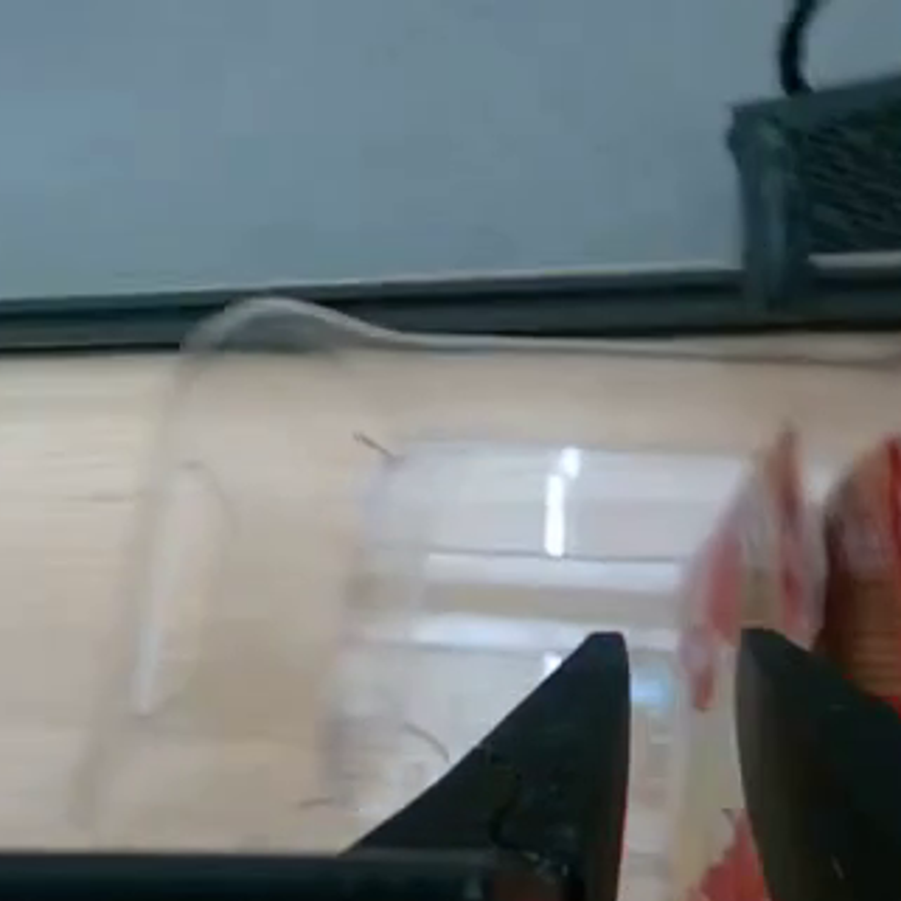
[request] Determine if the red popcorn bag near (879, 630) is positioned left of the end effector. Answer yes or no.
[reply] no
[request] How far ahead, along the approach direction, is the red popcorn bag near (879, 630) from the gripper fingers? Answer in a sentence.
[reply] The forward offset of the red popcorn bag near (879, 630) from the gripper's fingertips along the gripper's axis is 39 mm.
